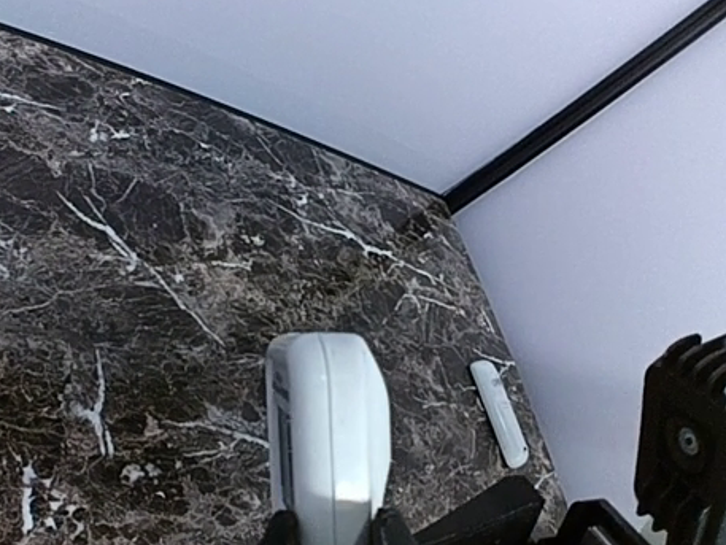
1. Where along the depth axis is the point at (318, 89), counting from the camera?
The camera is 63.3 centimetres from the point at (318, 89).
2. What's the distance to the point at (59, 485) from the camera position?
The camera is 25.8 centimetres from the point at (59, 485).
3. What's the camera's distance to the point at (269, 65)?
Approximately 57.5 centimetres.
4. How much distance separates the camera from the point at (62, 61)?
The camera is 41.3 centimetres from the point at (62, 61).
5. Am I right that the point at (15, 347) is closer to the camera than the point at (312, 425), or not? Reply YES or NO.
NO.
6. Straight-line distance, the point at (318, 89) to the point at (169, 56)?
~19.2 centimetres
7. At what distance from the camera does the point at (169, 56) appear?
Close to 51.0 centimetres.
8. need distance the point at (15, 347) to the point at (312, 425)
About 27.3 centimetres, straight-line.
